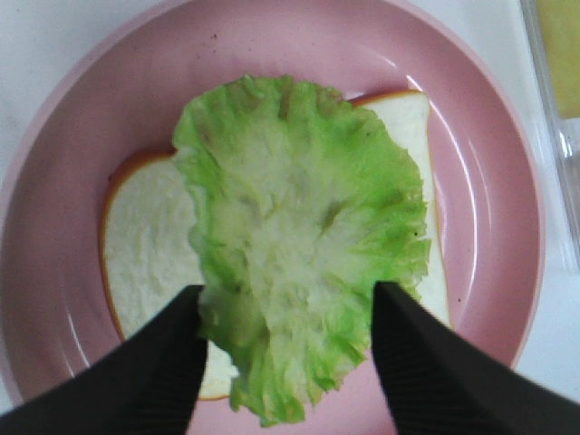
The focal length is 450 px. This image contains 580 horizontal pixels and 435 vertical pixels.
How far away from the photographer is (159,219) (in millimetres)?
146

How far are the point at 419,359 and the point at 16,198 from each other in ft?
0.388

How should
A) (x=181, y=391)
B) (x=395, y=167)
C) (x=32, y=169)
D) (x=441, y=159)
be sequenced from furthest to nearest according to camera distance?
(x=441, y=159) > (x=395, y=167) > (x=32, y=169) > (x=181, y=391)

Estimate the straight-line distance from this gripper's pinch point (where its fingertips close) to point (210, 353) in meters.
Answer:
0.050

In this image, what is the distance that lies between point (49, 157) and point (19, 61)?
40 mm

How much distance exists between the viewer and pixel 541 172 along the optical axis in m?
0.239

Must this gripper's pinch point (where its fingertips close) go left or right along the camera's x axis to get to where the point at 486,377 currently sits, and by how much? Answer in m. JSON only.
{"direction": "right", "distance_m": 0.033}

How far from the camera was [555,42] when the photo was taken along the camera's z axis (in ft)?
0.713

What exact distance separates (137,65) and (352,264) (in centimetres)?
10.1

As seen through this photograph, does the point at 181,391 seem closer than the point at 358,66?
Yes

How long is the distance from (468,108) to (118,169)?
0.142 m

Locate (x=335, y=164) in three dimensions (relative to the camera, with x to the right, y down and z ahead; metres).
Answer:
(0.017, -0.012, 0.158)

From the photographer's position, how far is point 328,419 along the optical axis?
0.199 metres

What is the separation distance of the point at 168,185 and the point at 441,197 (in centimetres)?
12.2

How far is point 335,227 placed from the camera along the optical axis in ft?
0.515

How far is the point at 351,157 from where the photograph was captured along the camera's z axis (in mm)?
161

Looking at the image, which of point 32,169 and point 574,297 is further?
point 574,297

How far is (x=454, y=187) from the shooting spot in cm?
20.5

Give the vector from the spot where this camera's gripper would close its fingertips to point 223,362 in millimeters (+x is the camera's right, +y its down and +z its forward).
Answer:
(-23, 27, 38)

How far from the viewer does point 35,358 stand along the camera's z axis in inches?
5.58

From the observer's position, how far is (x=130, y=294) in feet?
0.478

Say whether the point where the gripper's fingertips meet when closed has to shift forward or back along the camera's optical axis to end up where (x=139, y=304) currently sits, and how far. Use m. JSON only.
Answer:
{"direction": "forward", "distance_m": 0.026}

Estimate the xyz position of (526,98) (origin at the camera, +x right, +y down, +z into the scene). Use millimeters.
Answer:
(122, -51, 231)

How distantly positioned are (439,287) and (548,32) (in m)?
0.137

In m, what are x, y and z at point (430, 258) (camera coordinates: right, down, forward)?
(0.058, 0.025, 0.184)

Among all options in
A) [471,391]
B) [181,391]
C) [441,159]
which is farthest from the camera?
[441,159]
